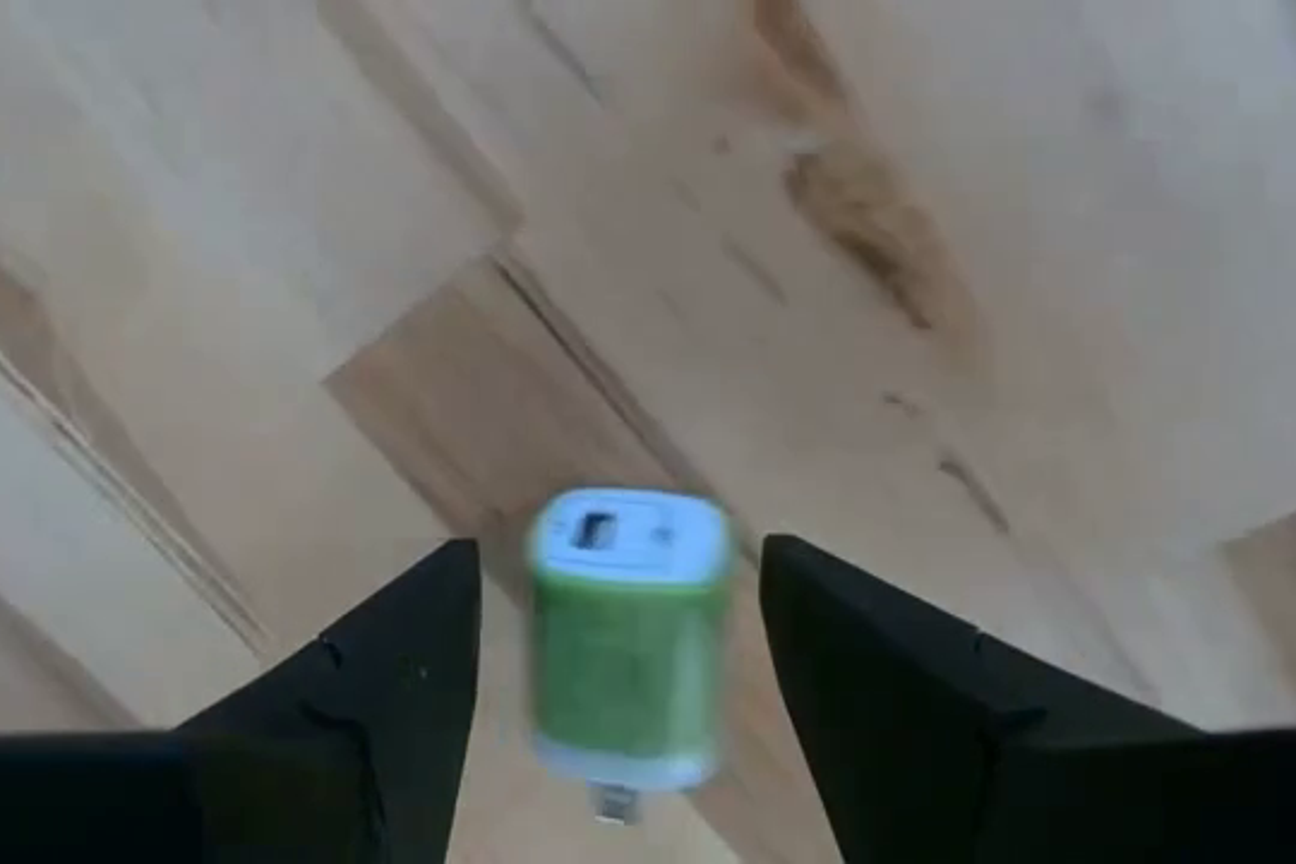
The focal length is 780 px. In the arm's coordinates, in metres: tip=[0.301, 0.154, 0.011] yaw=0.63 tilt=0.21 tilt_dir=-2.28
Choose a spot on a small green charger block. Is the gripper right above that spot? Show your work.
Small green charger block: pixel (630, 548)
Going straight down, the gripper lands at: (636, 561)
Error right in the picture ~ -0.001 m
Error up in the picture ~ 0.004 m
Picture right, in the arm's axes = (cos(yaw), sin(yaw)) = (cos(0.63), sin(0.63)) = (0.808, 0.589)
Picture up, in the arm's axes = (-sin(yaw), cos(yaw)) = (-0.589, 0.808)
Move = error right * picture right + error up * picture up = -0.001 * (0.808, 0.589) + 0.004 * (-0.589, 0.808) = (-0.003, 0.003) m
New position = tip + move = (0.301, 0.154) + (-0.003, 0.003) = (0.298, 0.157) m
Distance to move = sqrt((-0.003)**2 + 0.003**2) = 0.004 m
Lined up (within 0.02 m)? 0.004 < 0.02, so yes
